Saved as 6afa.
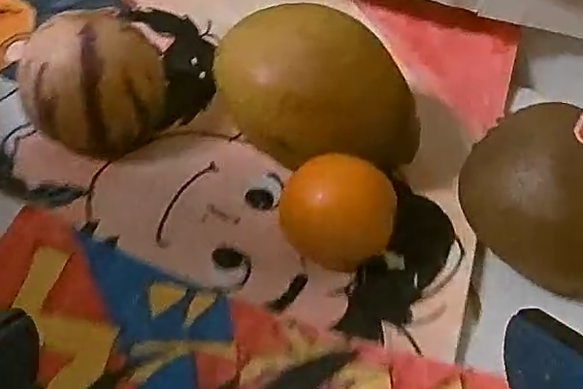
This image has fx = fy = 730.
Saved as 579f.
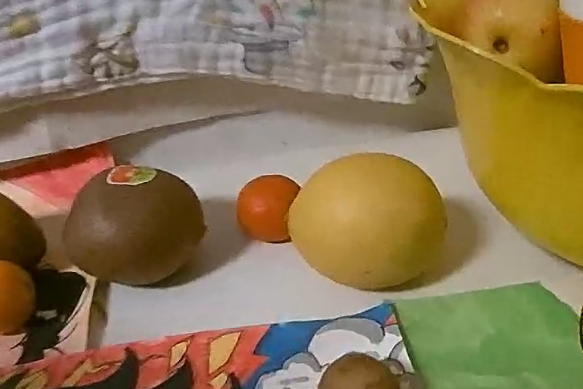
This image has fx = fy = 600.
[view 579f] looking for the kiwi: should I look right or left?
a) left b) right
a
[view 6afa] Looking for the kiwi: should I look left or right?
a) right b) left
a
